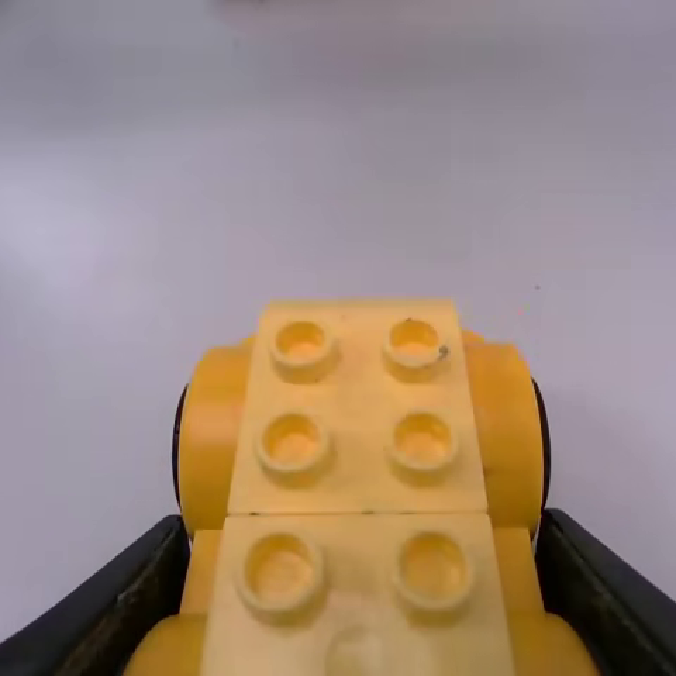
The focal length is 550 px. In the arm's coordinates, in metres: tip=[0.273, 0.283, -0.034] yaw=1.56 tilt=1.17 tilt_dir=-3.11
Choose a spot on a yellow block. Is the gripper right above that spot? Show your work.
Yellow block: at (202, 564)
Spot straight below the gripper: (366, 547)
Gap right in the picture ≈ -0.022 m
Gap up in the picture ≈ -0.008 m
Picture right, in the arm's axes = (cos(yaw), sin(yaw)) = (cos(1.56), sin(1.56)) = (0.011, 1.000)
Picture up, in the arm's axes = (-sin(yaw), cos(yaw)) = (-1.000, 0.011)
Move = gap right * picture right + gap up * picture up = -0.022 * (0.011, 1.000) + (-0.008) * (-1.000, 0.011) = (0.008, -0.022) m
New position = tip + move = (0.273, 0.283) + (0.008, -0.022) = (0.281, 0.261) m
Distance to move = sqrt(0.008^2 + (-0.022)^2) = 0.023 m
Lined up (within 0.02 m)? 0.023 >= 0.02, so no
